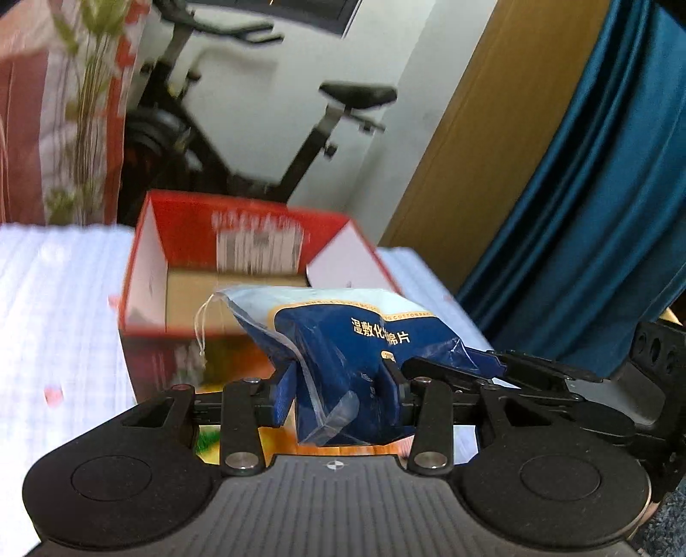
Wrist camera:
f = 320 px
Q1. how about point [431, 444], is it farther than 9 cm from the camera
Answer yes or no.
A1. No

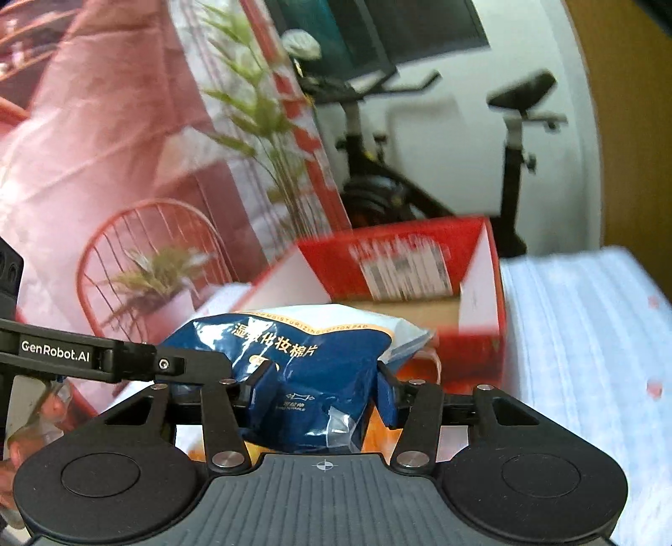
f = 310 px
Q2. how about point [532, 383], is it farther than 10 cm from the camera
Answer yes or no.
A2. Yes

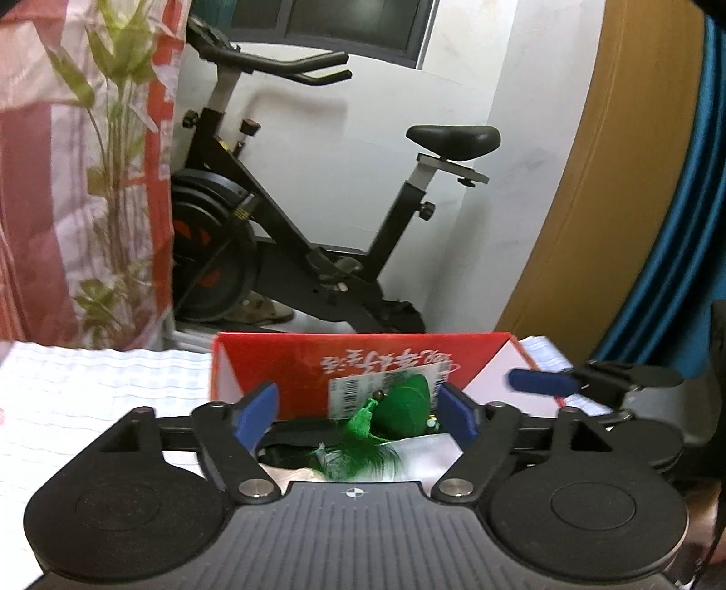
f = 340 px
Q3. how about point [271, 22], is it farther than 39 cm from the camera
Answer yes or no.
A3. Yes

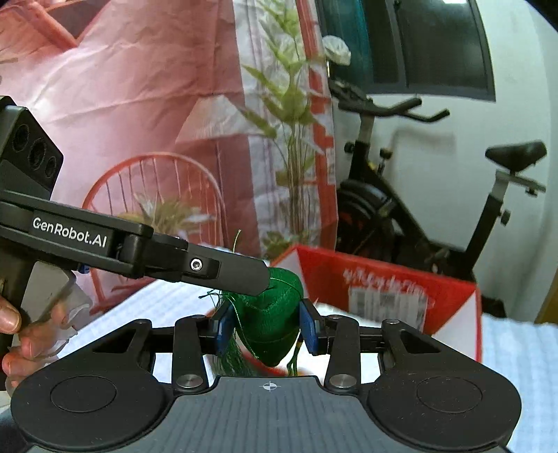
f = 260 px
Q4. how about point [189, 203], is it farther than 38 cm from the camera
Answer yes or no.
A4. Yes

